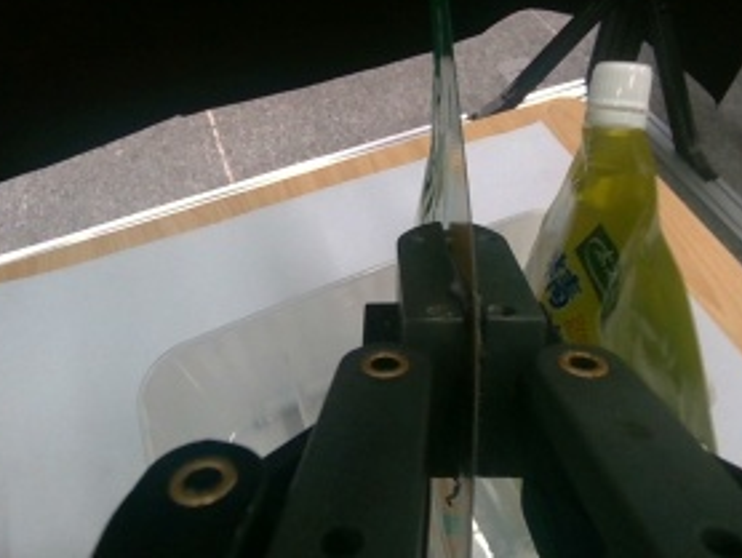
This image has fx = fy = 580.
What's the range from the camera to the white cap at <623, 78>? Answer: roughly 7.5 inches
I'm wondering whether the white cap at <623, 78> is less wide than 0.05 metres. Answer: yes
